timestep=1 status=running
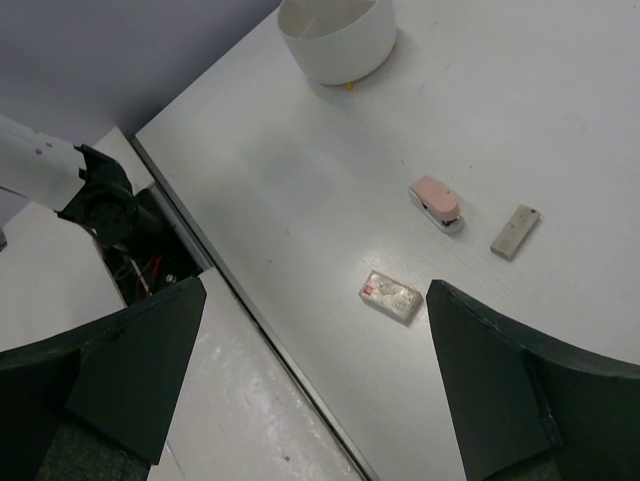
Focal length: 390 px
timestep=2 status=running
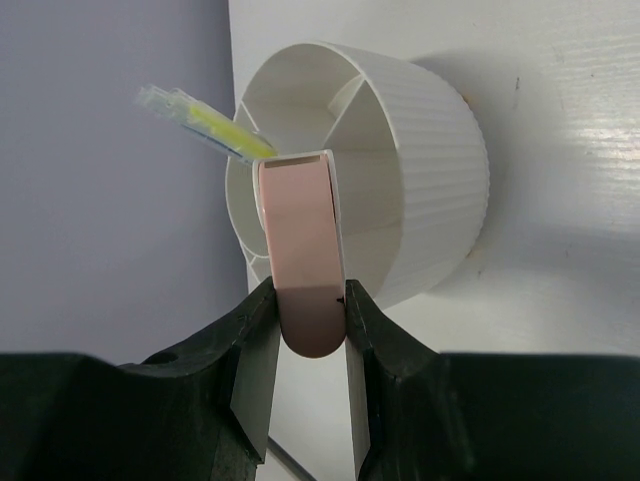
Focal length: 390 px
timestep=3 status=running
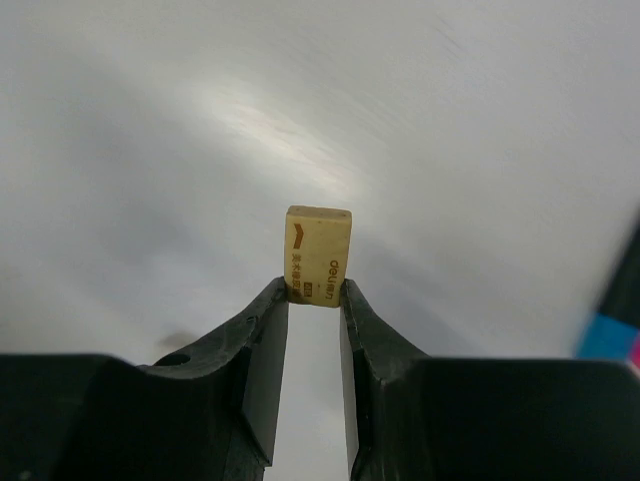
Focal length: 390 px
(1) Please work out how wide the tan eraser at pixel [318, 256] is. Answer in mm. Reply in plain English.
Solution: In reality, the tan eraser at pixel [318, 256] is 21 millimeters wide.
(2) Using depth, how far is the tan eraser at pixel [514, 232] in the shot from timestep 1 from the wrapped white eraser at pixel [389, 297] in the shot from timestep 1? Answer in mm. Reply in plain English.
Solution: The vector from the tan eraser at pixel [514, 232] in the shot from timestep 1 to the wrapped white eraser at pixel [389, 297] in the shot from timestep 1 has a length of 133 millimeters.
